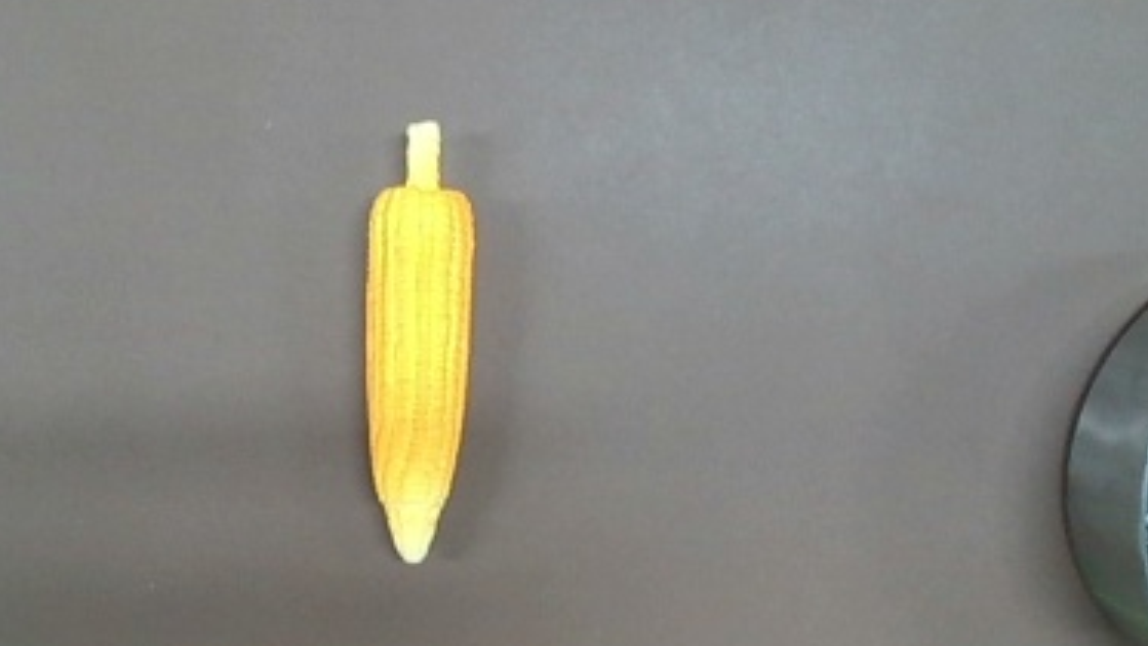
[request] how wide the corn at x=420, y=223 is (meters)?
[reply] About 0.046 m.
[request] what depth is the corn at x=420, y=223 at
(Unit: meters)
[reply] Around 0.535 m.
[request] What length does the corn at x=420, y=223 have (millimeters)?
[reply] Estimated 205 mm.
